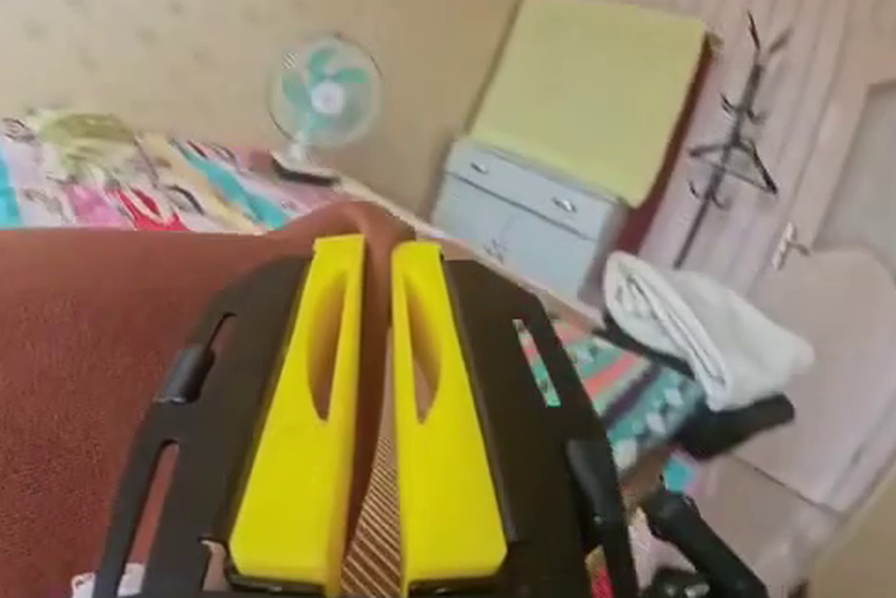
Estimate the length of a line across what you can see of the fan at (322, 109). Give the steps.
Physical span ≈ 42.6 cm
Edge pixels: (270, 109), (378, 109)
Span in the image = 378 − 270 = 108 px
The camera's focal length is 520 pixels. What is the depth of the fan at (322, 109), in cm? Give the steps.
Distance = focal length × physical span ÷ span in the image = 520 × 42.6 ÷ 108 = 205.1 cm
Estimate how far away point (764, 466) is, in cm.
233.0
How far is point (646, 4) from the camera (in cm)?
276.6
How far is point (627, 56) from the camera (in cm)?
253.7
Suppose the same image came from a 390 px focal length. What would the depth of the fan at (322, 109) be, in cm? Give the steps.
Distance = focal length × physical span ÷ span in the image = 390 × 42.6 ÷ 108 = 153.8 cm
